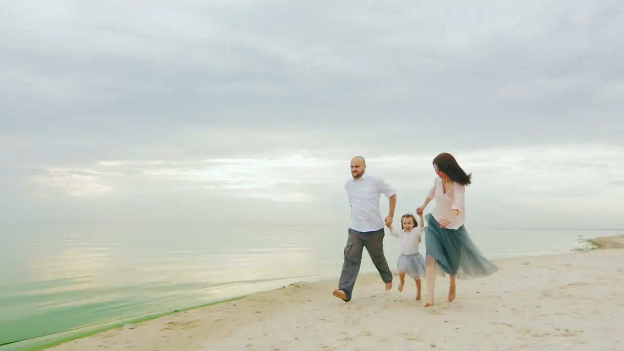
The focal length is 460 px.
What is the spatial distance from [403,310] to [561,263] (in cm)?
692

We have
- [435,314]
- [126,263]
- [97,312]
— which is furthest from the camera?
[126,263]

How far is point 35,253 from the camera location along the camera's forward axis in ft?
85.6

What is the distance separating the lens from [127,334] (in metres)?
6.18

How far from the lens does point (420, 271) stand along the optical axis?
702 cm

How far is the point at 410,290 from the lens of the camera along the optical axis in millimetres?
8414

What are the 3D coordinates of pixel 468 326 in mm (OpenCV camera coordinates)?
(1755, 1690, 5203)

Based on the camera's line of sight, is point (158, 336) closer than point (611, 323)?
No

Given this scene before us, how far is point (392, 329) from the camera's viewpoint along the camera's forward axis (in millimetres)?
5230

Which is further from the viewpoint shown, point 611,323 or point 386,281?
point 386,281

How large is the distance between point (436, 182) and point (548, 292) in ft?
8.89

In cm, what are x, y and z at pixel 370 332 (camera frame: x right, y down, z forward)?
(65, 175, 518)

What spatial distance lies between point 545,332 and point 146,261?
62.7 ft

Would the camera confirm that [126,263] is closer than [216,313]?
No

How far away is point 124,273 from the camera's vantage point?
15.9m

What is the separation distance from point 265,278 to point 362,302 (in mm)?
7385

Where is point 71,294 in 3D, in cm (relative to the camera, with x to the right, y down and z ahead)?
(-614, 303, 1185)

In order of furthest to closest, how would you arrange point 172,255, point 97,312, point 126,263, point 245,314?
1. point 172,255
2. point 126,263
3. point 97,312
4. point 245,314

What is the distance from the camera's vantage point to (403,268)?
23.2 feet

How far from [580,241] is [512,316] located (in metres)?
37.5

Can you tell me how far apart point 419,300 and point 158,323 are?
3888mm

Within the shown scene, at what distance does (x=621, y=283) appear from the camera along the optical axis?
7.70 m

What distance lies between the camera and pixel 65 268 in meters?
18.0
